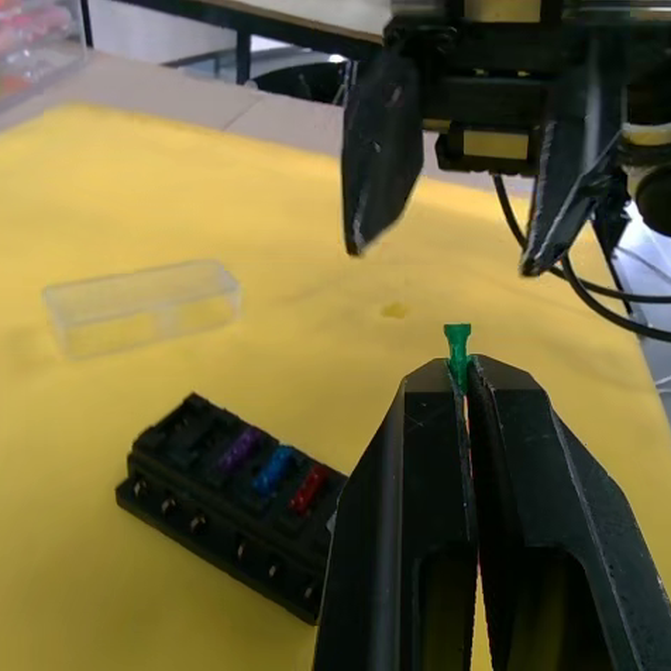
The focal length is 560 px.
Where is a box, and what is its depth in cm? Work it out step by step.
Pixel: (237, 496)
Opposite edges: (207, 559), (280, 442)
Span in the image = sqrt((280 - 207)^2 + (559 - 442)^2) = 138 px
Actual span: about 4.7 cm
Distance = focal length * actual span / span in the image = 560 * 4.7 / 138 = 19.1 cm
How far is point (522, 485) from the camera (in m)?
0.063
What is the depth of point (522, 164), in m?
0.152
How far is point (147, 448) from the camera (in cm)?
19.7
